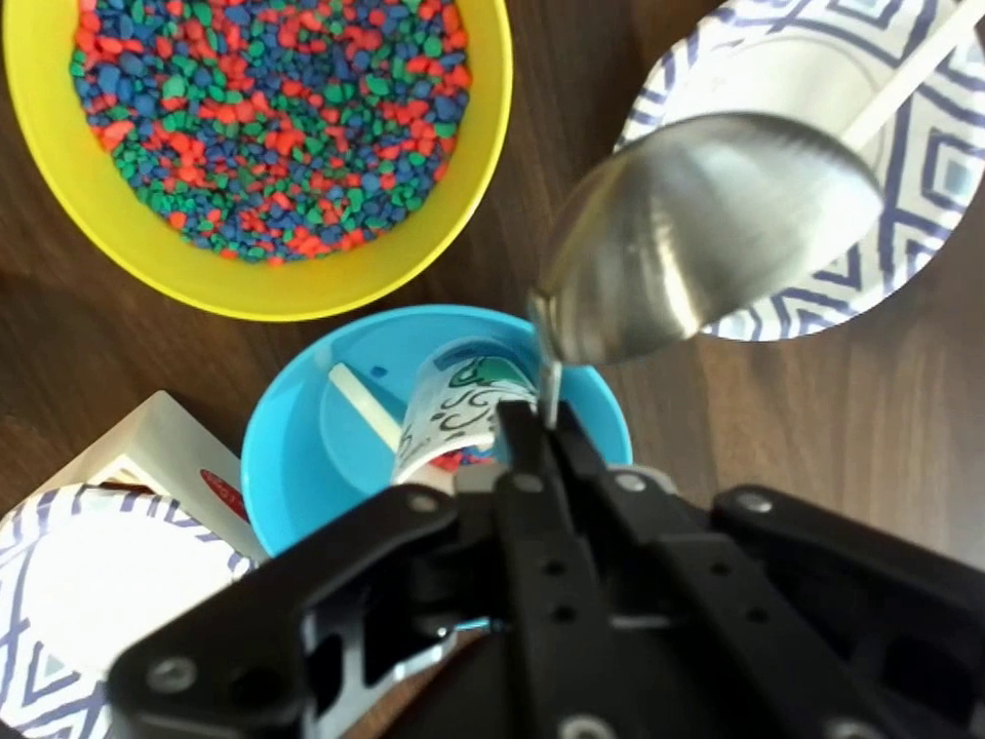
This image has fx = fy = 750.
With x counting up from the image's left edge, would assigning the silver ladle's x to the cup by mistake give an x that is too small or too large?
=> Too large
If a cover slid in from the right edge of the image, would the silver ladle be hidden before or after the cup?
=> Before
For someone looking through this camera's viewfinder, is the yellow bowl at (269, 293) on their left or right?
=> Left
Using top-left origin pixel coordinates, which of the silver ladle or the cup has the minimum vertical coordinate?
=> The silver ladle
If a horizontal line sweeps down the photo from its top edge, which would it touch first, the silver ladle or the cup?
=> The silver ladle
